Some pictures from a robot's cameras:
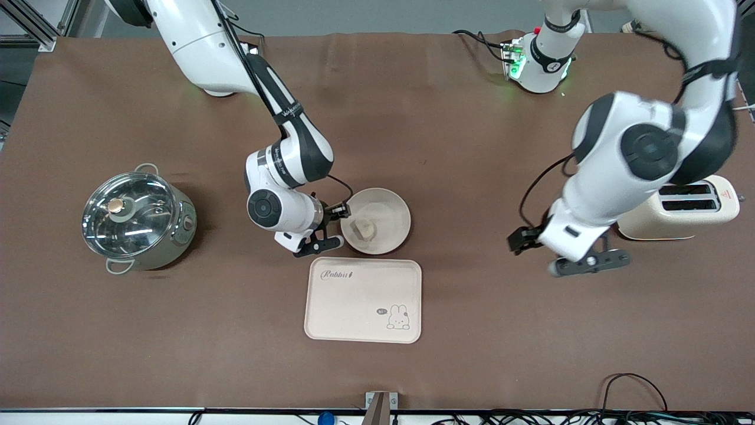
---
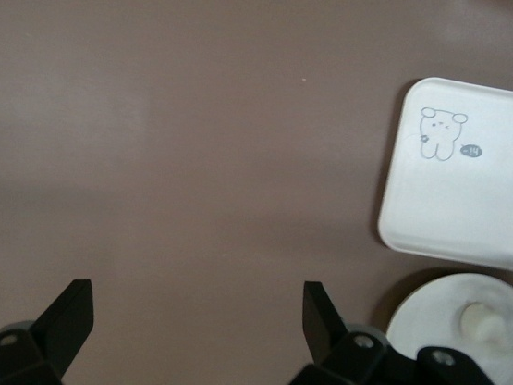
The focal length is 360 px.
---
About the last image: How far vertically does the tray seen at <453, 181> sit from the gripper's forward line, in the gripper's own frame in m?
up: 0.017 metres
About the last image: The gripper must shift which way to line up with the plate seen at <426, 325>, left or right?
right
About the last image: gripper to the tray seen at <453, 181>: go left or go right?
right
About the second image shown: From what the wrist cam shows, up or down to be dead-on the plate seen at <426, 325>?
down
